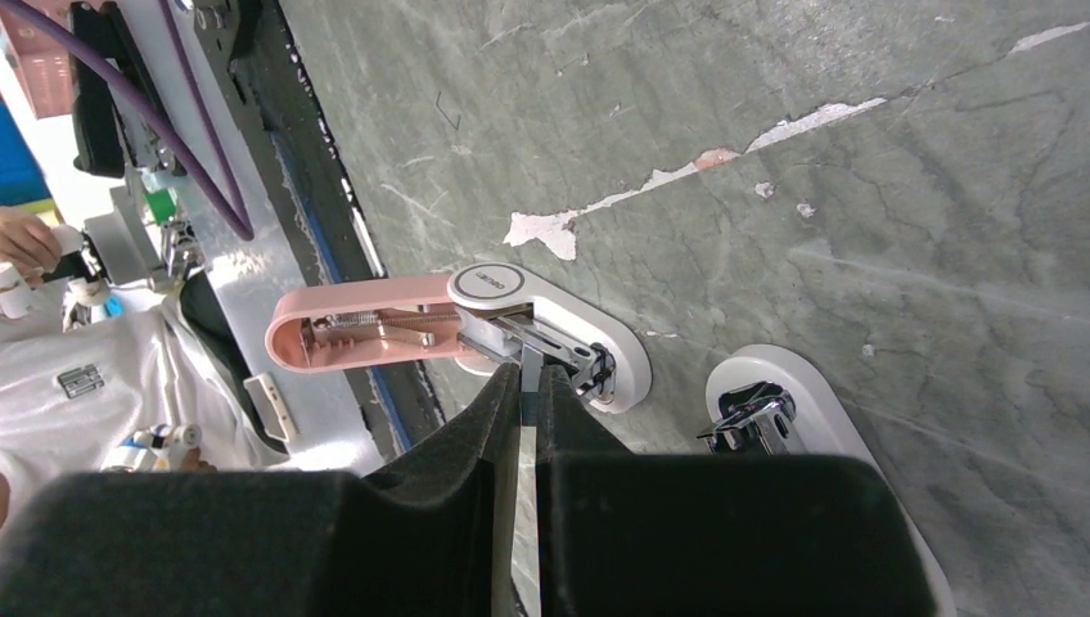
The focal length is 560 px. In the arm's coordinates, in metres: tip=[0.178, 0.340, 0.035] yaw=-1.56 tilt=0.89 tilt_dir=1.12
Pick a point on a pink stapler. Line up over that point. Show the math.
Pink stapler: pixel (486, 315)
Spot straight below the gripper: (572, 355)
Offset right in the image: about -0.023 m
Offset up in the image: about 0.007 m
Image right, in the arm's axes = (cos(yaw), sin(yaw)) = (cos(-1.56), sin(-1.56)) = (0.011, -1.000)
Image up, in the arm's axes = (-sin(yaw), cos(yaw)) = (1.000, 0.011)
Move = offset right * image right + offset up * image up = -0.023 * (0.011, -1.000) + 0.007 * (1.000, 0.011) = (0.007, 0.023) m
New position = tip + move = (0.178, 0.340) + (0.007, 0.023) = (0.185, 0.363) m
Distance to move = sqrt(0.007^2 + 0.023^2) = 0.024 m
Lined up already (within 0.02 m)? 0.024 >= 0.02, so no
